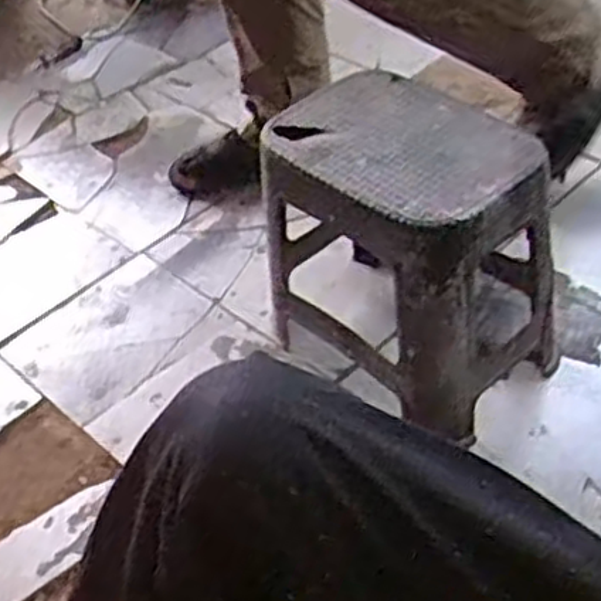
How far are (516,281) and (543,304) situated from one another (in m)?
0.047

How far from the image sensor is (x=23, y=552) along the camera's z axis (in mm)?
1008

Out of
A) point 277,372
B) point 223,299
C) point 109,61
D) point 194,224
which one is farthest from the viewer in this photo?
point 109,61

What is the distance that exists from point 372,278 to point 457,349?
9.96 inches

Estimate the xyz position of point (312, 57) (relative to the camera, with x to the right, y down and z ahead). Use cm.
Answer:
(1.7, -34.0, 133.8)

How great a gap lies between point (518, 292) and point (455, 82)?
56.8cm

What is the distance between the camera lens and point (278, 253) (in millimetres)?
1144

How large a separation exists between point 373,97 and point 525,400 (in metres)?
0.380

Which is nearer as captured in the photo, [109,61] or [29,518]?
[29,518]

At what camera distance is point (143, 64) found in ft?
5.950

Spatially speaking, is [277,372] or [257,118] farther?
[257,118]

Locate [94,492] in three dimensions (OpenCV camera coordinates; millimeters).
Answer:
(-231, 215, 1052)

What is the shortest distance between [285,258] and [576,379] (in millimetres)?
370

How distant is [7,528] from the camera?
3.485 ft

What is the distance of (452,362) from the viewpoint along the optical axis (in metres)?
1.015

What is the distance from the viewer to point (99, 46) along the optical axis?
5.998ft

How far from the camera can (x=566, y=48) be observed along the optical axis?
1.222m

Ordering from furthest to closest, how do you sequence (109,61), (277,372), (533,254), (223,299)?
(109,61) > (223,299) > (533,254) > (277,372)

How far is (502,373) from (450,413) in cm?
8.1

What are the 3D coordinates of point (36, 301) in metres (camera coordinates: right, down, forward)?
(-0.366, 0.001, 1.315)

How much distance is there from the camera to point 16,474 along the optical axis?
1112 mm

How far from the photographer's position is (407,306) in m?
0.952

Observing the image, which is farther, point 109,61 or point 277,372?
point 109,61
